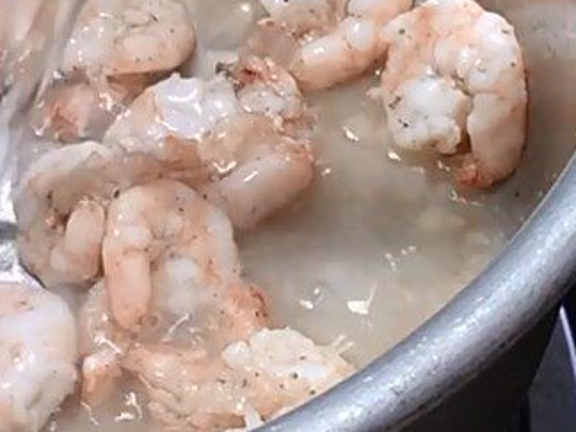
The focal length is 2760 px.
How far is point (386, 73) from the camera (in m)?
0.581
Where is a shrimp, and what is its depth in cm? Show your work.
Position in the image: (235, 379)
Edge pixels: (146, 388), (352, 367)
Size in pixels = sqrt((352 - 146)^2 + (388 - 367)^2) = 207 px
Real size ≈ 3.9 cm
Distance = focal length * real size / size in pixels = 2760 * 3.9 / 207 = 52.0 cm
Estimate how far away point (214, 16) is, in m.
0.621
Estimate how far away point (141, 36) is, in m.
0.595
